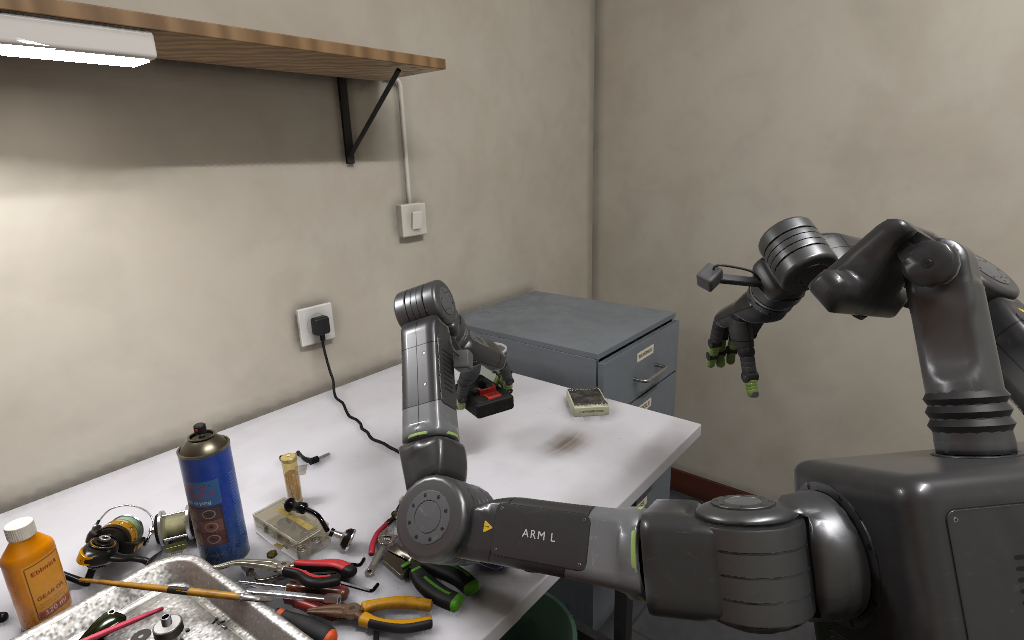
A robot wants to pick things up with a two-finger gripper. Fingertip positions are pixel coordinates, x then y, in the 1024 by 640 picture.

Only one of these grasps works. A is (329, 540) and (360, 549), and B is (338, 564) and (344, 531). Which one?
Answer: B

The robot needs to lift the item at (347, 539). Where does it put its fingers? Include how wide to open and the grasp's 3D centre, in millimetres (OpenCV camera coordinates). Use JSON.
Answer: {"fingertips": [[335, 561], [363, 532]], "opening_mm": 60, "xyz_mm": [-218, 304, 750]}

